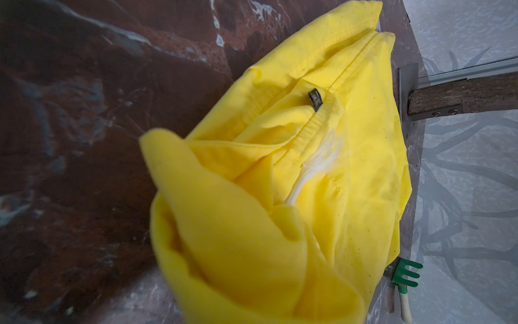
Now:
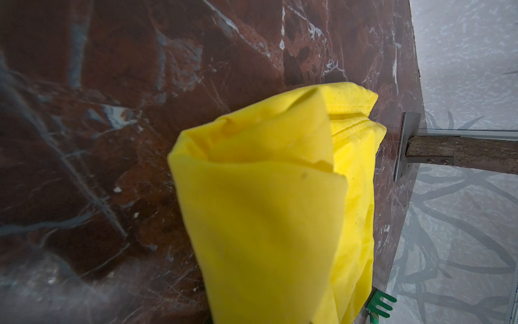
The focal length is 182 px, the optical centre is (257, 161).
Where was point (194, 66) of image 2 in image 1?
[96, 108]
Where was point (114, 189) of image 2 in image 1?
[25, 296]
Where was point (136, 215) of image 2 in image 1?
[70, 310]
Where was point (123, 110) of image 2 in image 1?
[3, 200]
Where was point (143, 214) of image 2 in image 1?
[80, 305]
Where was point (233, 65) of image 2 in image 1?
[155, 88]
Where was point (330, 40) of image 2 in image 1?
[286, 14]
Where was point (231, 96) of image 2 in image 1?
[164, 126]
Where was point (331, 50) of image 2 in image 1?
[290, 26]
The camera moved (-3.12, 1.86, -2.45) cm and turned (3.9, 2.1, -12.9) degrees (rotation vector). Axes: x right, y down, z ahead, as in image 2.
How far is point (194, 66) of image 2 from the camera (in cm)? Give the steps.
Same point in image 1: (96, 108)
Lens distortion: small, but non-square pixels can throw off triangulation
Depth: about 10.3 cm
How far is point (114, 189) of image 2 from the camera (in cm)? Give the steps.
Same point in image 1: (25, 296)
Lens distortion: small, but non-square pixels can throw off triangulation
Depth: about 8.8 cm
